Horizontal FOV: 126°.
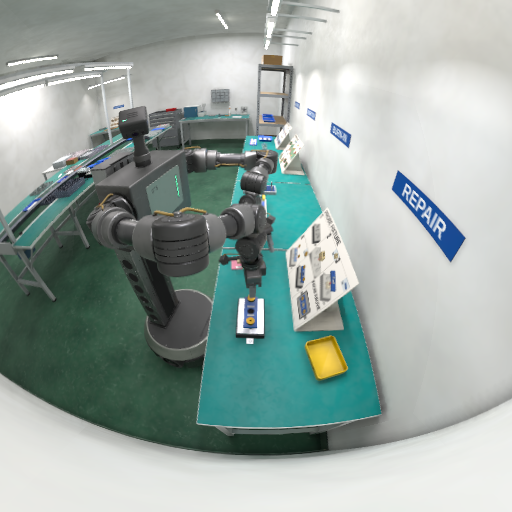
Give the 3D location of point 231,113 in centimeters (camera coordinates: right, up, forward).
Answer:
(-57.7, 335.5, 475.0)

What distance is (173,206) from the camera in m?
0.866

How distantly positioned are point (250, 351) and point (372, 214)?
66.2 centimetres

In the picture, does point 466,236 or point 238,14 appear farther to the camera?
point 238,14

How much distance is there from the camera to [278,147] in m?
2.442

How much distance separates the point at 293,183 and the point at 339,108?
2.432ft

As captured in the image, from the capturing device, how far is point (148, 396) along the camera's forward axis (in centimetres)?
121.0

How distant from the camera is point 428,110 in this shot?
402 mm

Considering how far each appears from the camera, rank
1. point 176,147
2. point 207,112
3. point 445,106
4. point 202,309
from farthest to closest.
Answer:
point 176,147
point 207,112
point 202,309
point 445,106

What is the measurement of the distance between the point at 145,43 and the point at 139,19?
2.174 meters

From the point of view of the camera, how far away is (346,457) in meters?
0.339

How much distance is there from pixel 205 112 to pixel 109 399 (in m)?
5.515

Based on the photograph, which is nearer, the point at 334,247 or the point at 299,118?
the point at 334,247

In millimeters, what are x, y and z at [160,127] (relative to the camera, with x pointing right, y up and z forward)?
(-1773, 2386, 3612)

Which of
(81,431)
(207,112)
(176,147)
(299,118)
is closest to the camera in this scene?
(81,431)

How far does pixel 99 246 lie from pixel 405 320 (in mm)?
2854

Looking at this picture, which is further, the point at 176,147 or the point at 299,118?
the point at 176,147

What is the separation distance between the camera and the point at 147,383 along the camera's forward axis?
1277 mm

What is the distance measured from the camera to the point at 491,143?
9.34 inches

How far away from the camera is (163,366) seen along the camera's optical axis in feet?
4.545

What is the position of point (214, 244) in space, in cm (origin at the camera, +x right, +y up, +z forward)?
(-7.8, 2.2, 43.4)

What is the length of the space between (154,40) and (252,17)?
8.130 feet

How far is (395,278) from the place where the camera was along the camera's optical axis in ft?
2.068
